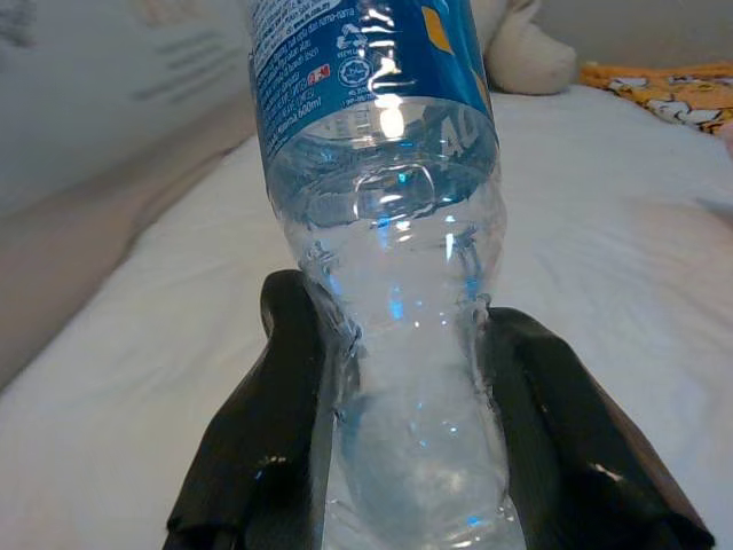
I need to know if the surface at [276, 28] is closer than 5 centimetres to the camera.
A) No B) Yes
A
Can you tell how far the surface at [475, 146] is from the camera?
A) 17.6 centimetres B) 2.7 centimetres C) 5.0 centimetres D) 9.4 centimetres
D
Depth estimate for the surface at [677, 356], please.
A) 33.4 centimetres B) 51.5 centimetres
A
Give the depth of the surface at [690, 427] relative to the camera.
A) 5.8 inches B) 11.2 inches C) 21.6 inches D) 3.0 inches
B
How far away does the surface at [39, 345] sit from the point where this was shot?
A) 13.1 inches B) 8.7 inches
A
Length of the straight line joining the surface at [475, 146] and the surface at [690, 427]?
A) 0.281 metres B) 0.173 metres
A
